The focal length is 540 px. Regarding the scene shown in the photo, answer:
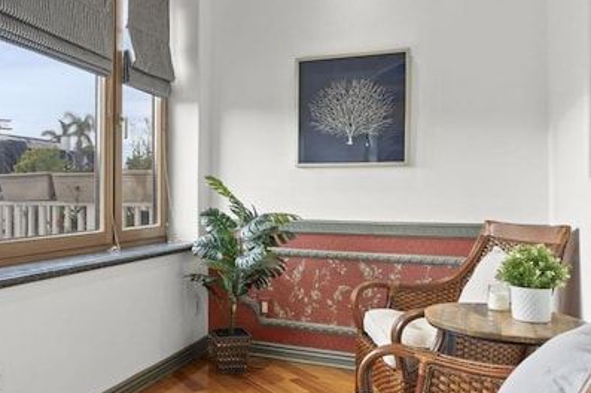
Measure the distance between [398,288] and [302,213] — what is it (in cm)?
97

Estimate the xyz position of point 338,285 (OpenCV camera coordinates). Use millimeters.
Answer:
(273, 584, 3633)

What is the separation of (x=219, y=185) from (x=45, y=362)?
1.58 meters

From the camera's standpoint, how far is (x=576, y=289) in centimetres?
278

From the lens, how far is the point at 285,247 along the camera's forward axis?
3712mm

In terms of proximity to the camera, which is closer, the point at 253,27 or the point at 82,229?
the point at 82,229

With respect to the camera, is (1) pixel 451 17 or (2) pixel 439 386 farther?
(1) pixel 451 17

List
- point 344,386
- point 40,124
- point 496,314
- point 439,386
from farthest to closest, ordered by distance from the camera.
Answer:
point 344,386 > point 40,124 > point 496,314 > point 439,386

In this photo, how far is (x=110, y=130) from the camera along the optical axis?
3.11 meters

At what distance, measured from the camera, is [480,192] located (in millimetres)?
3425

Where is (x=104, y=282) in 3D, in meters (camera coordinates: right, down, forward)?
(-1.00, 0.45, 2.73)

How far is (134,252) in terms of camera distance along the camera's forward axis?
3.08m

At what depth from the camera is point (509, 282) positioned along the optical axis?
213 centimetres

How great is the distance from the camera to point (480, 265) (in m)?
2.83

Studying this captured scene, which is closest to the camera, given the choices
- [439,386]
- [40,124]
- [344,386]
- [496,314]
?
[439,386]

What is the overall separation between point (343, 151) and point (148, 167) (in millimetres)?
1326

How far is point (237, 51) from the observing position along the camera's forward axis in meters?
3.86

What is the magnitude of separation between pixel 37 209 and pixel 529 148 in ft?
9.13

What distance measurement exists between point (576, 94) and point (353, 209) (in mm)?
1459

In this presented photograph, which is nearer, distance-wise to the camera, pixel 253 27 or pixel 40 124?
pixel 40 124

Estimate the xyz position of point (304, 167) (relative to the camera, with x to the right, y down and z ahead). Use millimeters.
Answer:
(50, -198, 3703)

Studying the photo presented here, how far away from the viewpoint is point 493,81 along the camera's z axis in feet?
11.1

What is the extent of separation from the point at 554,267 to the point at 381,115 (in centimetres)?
168
